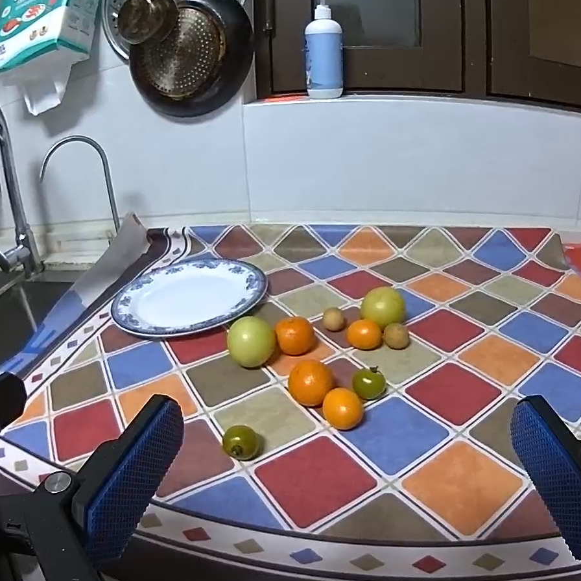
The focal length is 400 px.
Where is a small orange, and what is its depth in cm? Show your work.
Location: (310, 380)
Opposite edges: (297, 402), (321, 362)
Apparent size = √((321 − 297)² + (402 − 362)²) = 47 px
Real size ≈ 4.1 cm
Distance = focal length × real size / apparent size = 400 × 4.1 / 47 = 34.9 cm
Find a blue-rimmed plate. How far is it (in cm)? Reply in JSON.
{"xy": [195, 296], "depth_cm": 52.4}
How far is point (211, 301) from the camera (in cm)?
51.1
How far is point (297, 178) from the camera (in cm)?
65.0
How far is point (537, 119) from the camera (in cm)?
57.3
